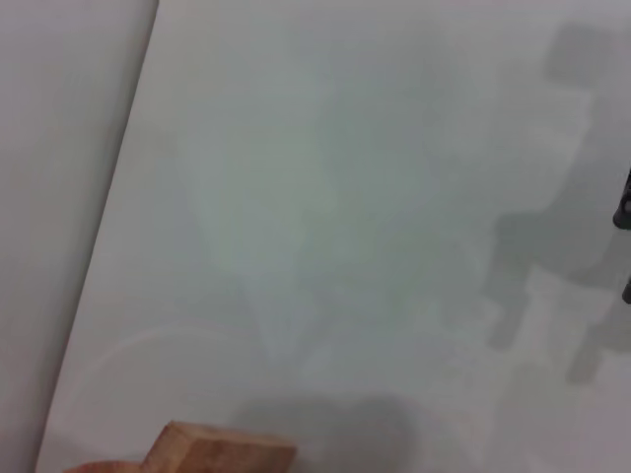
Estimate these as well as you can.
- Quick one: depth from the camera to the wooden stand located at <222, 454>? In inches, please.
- 9.6 inches, roughly.
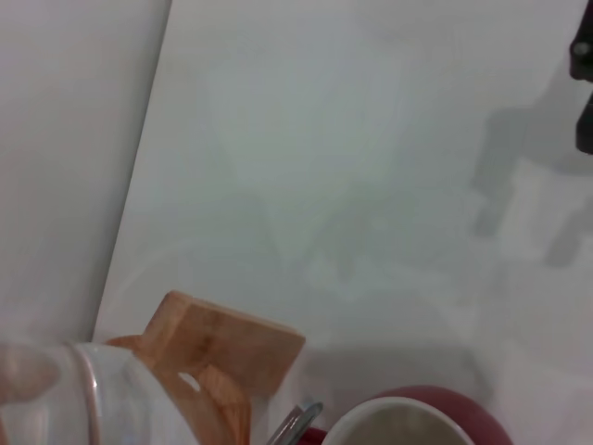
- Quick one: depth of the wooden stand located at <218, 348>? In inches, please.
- 10.4 inches, roughly.
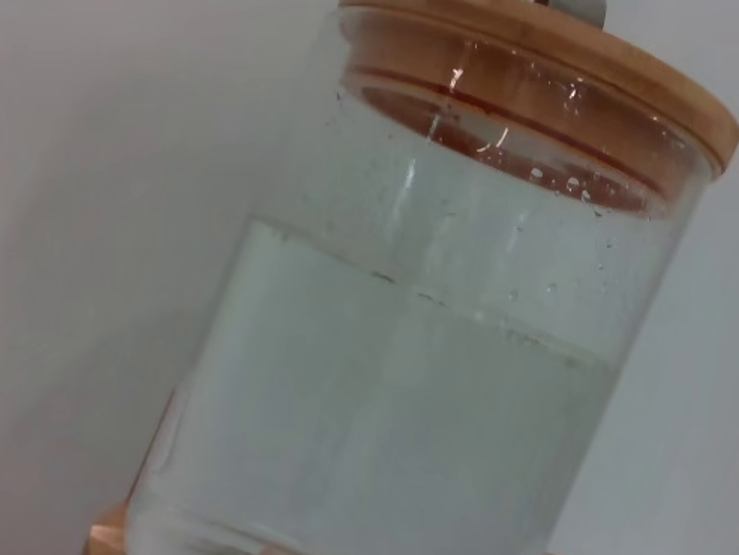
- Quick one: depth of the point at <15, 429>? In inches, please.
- 16.4 inches, roughly.
